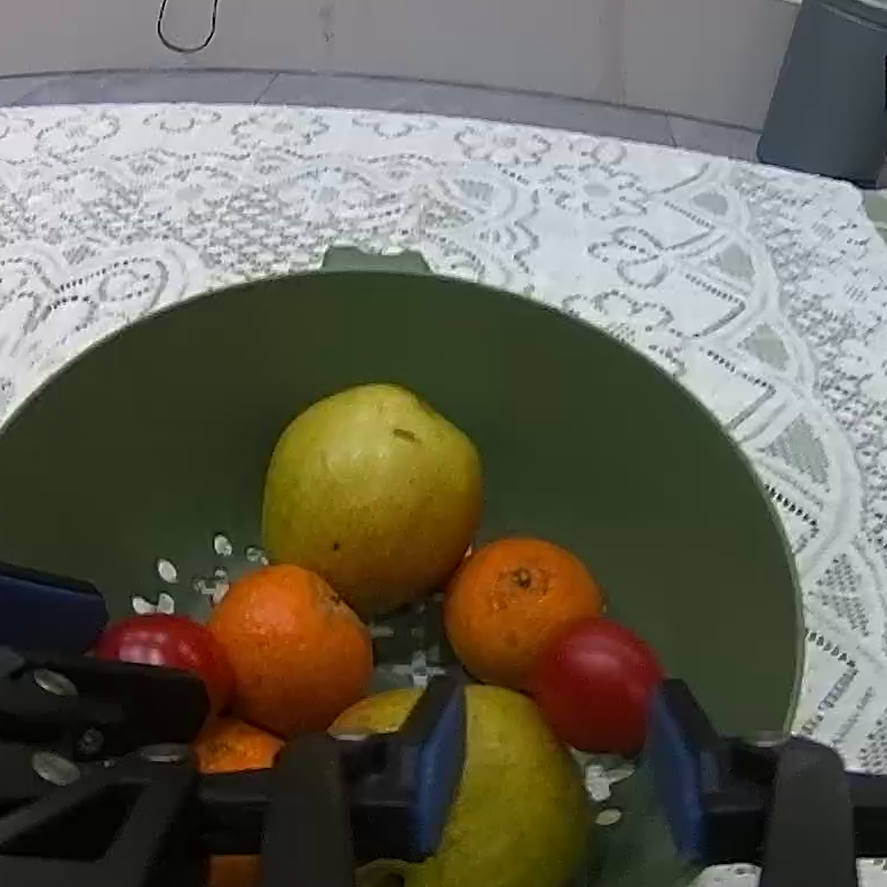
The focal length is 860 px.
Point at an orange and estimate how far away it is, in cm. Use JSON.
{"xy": [517, 589], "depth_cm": 23.3}
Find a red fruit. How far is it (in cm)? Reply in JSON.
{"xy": [174, 641], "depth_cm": 18.3}
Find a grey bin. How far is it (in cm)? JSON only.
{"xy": [861, 37], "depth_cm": 127.3}
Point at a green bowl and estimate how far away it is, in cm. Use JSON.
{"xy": [129, 465], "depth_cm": 22.5}
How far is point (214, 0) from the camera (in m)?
1.397
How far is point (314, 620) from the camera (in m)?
0.202
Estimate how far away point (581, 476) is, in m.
0.255
